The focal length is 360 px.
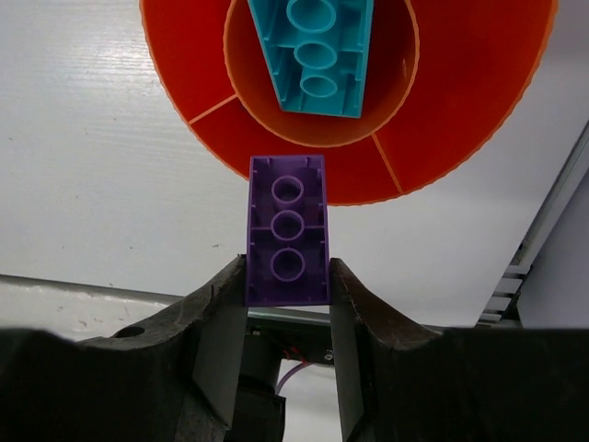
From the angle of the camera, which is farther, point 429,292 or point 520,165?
point 429,292

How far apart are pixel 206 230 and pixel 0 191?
8.08 inches

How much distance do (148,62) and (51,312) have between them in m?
0.406

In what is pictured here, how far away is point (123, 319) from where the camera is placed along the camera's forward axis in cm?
46.4

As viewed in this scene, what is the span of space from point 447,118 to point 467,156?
0.022 m

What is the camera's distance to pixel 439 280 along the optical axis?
0.345 metres

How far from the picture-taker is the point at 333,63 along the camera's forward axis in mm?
117

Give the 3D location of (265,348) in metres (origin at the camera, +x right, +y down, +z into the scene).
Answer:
(-0.041, 0.145, 0.405)

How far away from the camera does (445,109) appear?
0.534 ft

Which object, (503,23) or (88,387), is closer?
(88,387)

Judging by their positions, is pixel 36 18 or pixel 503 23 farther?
pixel 36 18

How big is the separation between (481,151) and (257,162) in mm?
178

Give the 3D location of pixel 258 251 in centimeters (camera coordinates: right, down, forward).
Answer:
(-1.8, 1.3, 14.7)

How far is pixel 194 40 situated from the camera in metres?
0.160

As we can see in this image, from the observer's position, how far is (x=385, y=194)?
17.1 centimetres

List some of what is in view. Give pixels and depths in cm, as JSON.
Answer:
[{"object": "purple brick", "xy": [287, 235], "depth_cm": 14.9}, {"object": "orange divided bowl", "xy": [460, 110], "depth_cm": 15.6}, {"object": "teal brick", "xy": [313, 46], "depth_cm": 10.8}]

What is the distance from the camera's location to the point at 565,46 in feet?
0.670

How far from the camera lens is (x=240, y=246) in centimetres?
35.1
